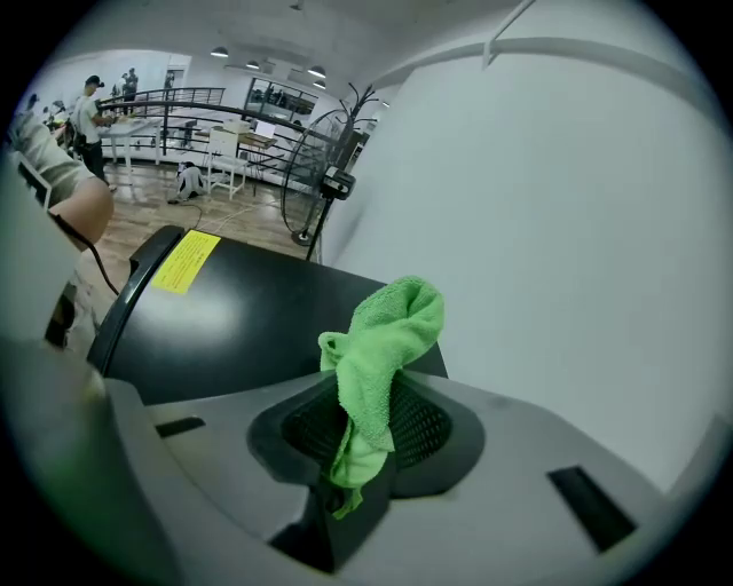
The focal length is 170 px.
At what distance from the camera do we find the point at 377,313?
0.353 feet

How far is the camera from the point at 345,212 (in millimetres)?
1510

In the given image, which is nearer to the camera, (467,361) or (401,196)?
(467,361)

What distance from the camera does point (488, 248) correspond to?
40.6 centimetres

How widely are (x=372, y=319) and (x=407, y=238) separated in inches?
25.99

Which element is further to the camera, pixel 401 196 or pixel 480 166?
pixel 401 196

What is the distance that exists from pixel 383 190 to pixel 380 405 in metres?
1.097

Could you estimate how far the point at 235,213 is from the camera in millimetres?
1682

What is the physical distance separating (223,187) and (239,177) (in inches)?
13.06

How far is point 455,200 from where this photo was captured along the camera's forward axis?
51.1 centimetres

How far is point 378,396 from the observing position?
92 millimetres

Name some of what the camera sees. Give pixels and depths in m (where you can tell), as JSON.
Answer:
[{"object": "wall", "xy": [573, 229]}, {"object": "green cloth", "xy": [383, 338], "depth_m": 0.099}]

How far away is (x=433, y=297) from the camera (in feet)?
0.348

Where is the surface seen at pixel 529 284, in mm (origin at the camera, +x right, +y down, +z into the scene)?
(360, -10, 310)

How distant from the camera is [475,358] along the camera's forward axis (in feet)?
1.260

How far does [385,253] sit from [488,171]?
0.547m

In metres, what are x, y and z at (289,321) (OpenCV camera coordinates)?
(-0.078, 0.031, 0.155)

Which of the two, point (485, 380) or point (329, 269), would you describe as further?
point (485, 380)
